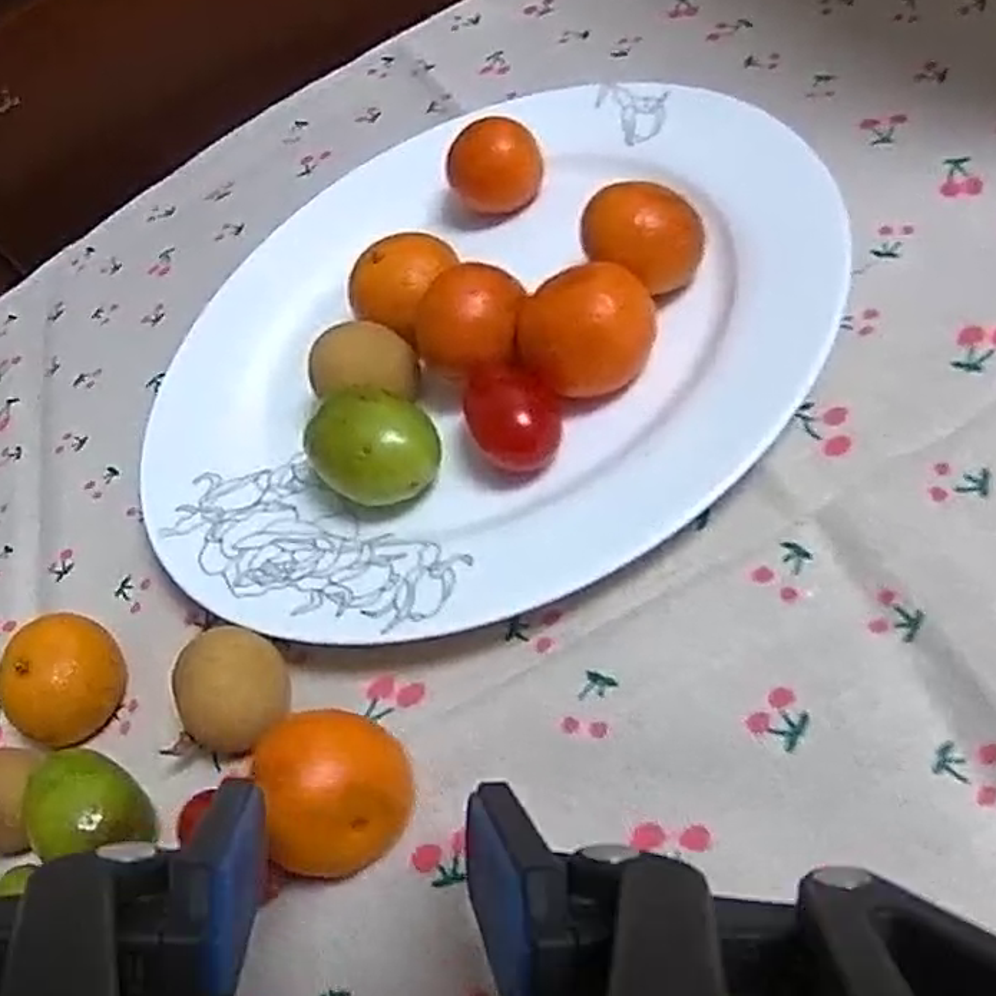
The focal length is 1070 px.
If you reflected this image in a mirror held along its bottom edge, would the reflection show the tangerine at [588, 326] to the right or left of the green fruit at [373, 449]?
=> right
From the camera's view, does putting your hand on the left side of the tangerine at [588, 326] and pushing move the tangerine at [588, 326] toward the green fruit at [373, 449]?
=> no
